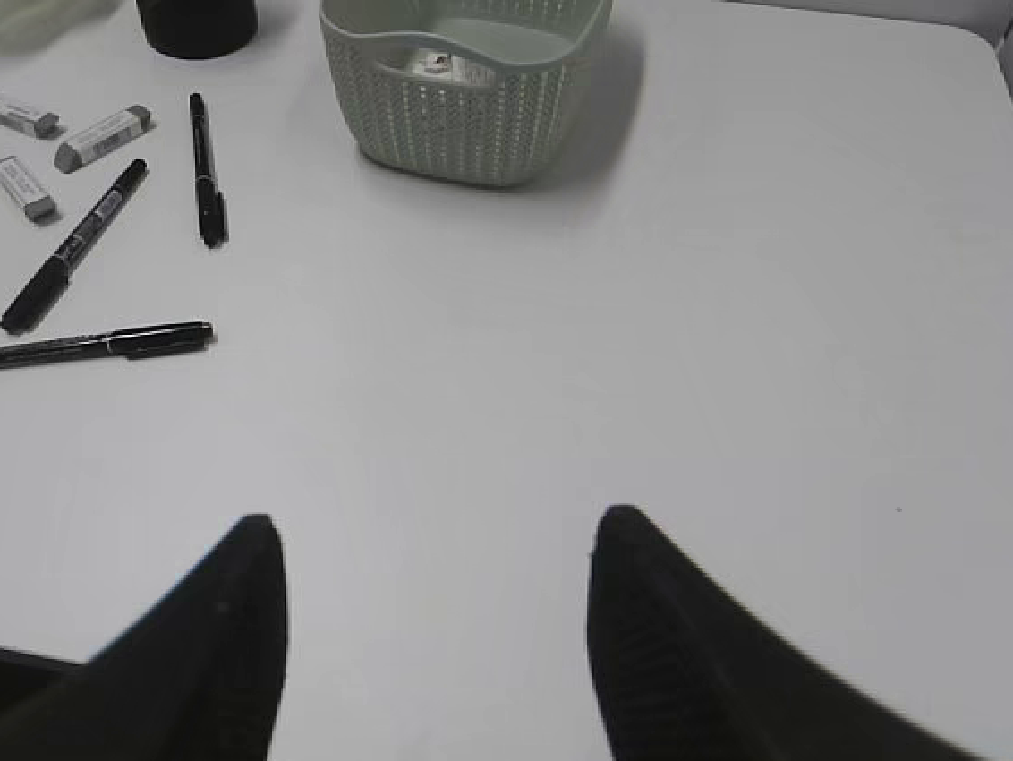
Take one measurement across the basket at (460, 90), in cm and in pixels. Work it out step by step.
Real size ~ 13.6 cm
Edge pixels: (337, 93), (582, 93)
Size in pixels = 582 - 337 = 245 px
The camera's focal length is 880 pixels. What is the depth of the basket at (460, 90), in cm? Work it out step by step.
Distance = focal length * real size / size in pixels = 880 * 13.6 / 245 = 48.8 cm
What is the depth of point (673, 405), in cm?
41.7
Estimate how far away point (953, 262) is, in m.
0.480
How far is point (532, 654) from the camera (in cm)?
34.2
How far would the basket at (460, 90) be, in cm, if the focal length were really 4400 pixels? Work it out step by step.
Distance = focal length * real size / size in pixels = 4400 * 13.6 / 245 = 244.2 cm
